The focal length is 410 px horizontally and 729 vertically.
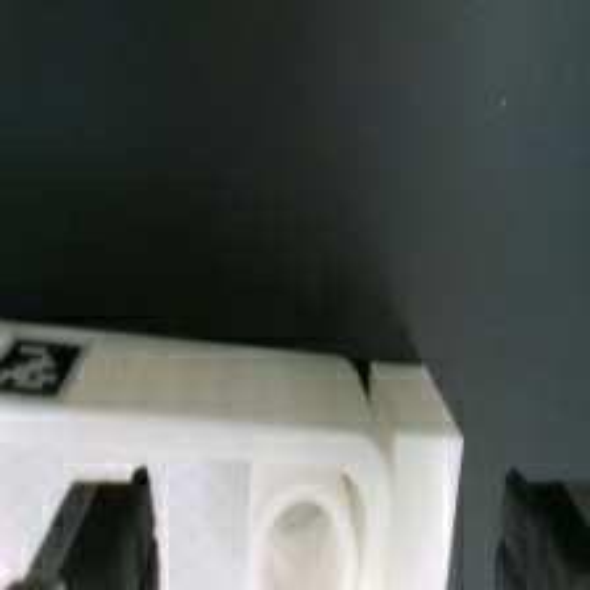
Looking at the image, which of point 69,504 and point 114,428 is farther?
point 114,428

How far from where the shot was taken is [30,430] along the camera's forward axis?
111 millimetres

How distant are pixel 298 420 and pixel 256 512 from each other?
22mm

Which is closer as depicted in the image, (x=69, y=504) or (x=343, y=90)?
(x=69, y=504)

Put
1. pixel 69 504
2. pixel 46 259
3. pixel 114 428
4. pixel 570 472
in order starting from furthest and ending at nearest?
1. pixel 570 472
2. pixel 46 259
3. pixel 114 428
4. pixel 69 504

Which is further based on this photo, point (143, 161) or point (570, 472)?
point (570, 472)

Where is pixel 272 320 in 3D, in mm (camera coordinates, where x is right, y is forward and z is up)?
(-9, 144, -6)

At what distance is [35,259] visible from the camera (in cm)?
13.3

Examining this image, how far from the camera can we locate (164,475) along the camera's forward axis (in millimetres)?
147

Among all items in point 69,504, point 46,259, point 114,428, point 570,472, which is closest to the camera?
point 69,504

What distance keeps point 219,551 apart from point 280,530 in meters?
0.027

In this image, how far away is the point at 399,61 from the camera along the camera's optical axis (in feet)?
0.440

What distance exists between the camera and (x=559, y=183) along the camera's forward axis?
147 mm

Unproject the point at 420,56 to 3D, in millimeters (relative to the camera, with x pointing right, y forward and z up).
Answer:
(39, 135, 42)

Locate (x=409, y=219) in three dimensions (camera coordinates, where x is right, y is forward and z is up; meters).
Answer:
(0.038, 0.143, 0.014)

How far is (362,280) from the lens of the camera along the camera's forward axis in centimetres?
14.5

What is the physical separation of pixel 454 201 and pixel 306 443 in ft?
0.232

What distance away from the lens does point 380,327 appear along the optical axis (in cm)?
14.9

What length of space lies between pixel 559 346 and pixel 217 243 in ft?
0.423

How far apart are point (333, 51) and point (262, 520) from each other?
0.275 ft

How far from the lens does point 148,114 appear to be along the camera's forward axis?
0.129 meters

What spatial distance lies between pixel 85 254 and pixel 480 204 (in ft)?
0.435

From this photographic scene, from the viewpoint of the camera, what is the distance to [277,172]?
13.6 centimetres
